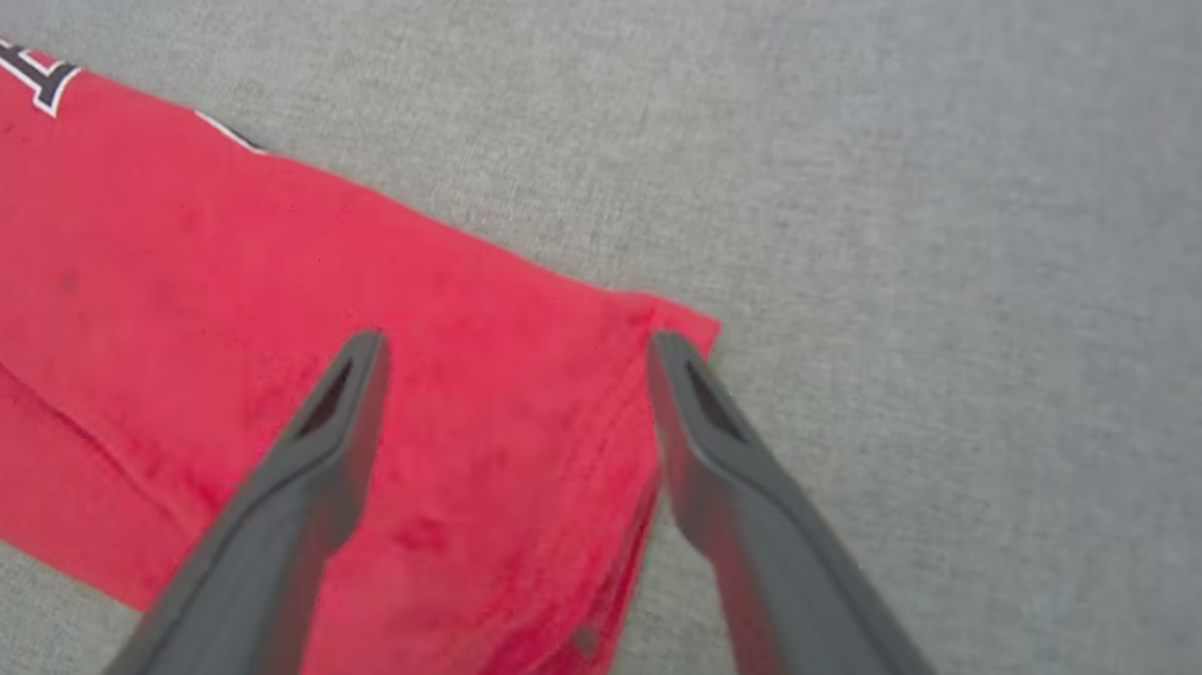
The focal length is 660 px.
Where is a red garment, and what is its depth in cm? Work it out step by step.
Location: (6, 267)
Edge pixels: (62, 570), (247, 146)
Apparent size = √((247 − 62)² + (570 − 146)²) = 463 px
True size ≈ 13.6 cm
Distance from the camera = focal length × true size ÷ apparent size = 660 × 13.6 ÷ 463 = 19.4 cm
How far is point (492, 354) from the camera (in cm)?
17.9
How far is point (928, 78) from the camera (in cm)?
20.2
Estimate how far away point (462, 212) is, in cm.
20.0
